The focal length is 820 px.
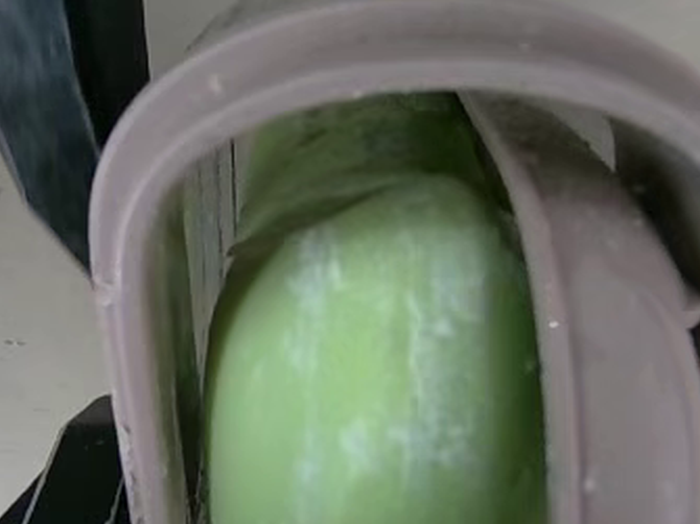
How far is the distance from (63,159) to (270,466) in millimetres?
28

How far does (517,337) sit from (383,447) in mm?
12

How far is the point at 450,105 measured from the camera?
0.07 meters

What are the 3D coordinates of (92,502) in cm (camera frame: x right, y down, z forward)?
(-2.1, 1.9, 6.2)

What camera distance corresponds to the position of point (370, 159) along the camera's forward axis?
63mm

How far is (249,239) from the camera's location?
0.06 metres

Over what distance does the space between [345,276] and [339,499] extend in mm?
15

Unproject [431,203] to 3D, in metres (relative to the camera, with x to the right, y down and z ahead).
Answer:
(0.005, -0.004, 0.057)

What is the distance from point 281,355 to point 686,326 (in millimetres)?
28

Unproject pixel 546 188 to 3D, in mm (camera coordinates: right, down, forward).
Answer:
(13, -5, 56)

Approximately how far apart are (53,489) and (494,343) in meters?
0.04

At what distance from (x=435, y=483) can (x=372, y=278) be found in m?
0.01

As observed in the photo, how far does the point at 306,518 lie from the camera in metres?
0.05

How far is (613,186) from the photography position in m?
0.06

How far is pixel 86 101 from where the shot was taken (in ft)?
0.20

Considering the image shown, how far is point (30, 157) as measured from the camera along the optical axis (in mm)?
61

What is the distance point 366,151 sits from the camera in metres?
0.07

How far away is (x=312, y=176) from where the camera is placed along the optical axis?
0.210ft
